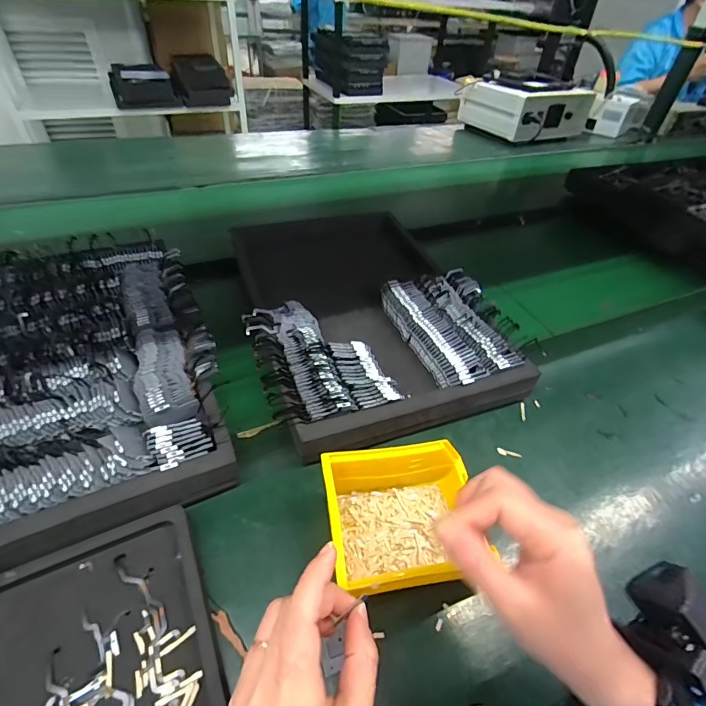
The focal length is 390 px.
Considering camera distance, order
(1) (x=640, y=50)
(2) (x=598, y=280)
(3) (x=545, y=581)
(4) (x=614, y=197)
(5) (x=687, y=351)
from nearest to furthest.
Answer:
(3) (x=545, y=581)
(5) (x=687, y=351)
(2) (x=598, y=280)
(4) (x=614, y=197)
(1) (x=640, y=50)

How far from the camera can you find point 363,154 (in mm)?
2216

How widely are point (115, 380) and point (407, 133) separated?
205.6cm

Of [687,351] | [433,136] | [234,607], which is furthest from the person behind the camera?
[433,136]

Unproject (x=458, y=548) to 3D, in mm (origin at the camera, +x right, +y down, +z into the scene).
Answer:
(56, 104, 209)

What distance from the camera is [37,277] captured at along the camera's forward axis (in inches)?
20.54

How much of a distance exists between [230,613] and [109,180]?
1954 mm

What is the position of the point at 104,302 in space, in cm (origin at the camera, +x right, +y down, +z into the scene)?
(-31.7, -6.5, 50.4)

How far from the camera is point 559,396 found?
1.632 ft

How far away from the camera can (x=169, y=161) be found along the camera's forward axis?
1.674m

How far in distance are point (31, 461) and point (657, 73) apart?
6.725 ft

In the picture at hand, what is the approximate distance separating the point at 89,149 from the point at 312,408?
6.008 ft

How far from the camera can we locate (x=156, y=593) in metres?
0.314

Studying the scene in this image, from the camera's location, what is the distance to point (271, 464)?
0.402m

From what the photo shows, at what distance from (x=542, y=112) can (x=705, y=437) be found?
995 mm

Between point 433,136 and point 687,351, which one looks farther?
point 433,136

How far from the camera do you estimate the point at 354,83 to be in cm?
206.3

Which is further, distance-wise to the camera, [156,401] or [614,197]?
[614,197]

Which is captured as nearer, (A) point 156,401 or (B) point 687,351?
(A) point 156,401

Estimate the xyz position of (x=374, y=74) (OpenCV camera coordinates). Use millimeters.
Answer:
(113, -1451, 2056)

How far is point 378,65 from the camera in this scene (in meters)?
2.017

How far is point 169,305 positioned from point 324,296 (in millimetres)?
210

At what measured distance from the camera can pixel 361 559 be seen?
0.349m
